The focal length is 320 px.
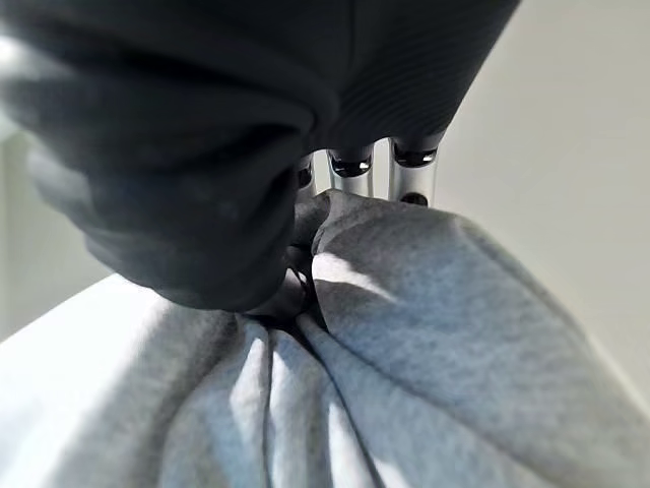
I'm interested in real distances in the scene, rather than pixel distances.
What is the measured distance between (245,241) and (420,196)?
80 mm

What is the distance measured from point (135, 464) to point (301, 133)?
0.07m

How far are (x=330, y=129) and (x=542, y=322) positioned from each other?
6.4 centimetres

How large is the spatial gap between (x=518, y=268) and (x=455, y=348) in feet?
0.08

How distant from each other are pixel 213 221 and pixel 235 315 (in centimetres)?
3.3

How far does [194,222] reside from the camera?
0.06m

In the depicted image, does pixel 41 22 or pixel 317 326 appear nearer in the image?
pixel 41 22

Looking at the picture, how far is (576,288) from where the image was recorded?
0.621 ft

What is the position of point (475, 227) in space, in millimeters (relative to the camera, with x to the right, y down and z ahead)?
(45, -9, 87)

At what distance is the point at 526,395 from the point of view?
0.07 metres

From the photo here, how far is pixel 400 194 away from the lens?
12.2 cm

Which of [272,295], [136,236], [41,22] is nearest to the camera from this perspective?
[41,22]

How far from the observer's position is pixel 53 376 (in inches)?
3.06

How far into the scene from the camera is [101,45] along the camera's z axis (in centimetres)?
3.9

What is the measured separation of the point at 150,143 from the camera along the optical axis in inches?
1.86

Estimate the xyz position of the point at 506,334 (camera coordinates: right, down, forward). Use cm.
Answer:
(4.4, 1.7, 7.2)

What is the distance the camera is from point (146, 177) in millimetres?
51

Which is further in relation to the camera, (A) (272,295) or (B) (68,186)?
(A) (272,295)

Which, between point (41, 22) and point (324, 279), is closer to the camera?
point (41, 22)

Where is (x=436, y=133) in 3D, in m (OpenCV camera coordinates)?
(0.035, -0.035, 0.089)

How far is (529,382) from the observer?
0.218 feet

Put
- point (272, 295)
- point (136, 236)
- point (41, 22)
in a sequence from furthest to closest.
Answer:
point (272, 295) → point (136, 236) → point (41, 22)

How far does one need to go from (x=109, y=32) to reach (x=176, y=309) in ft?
0.19
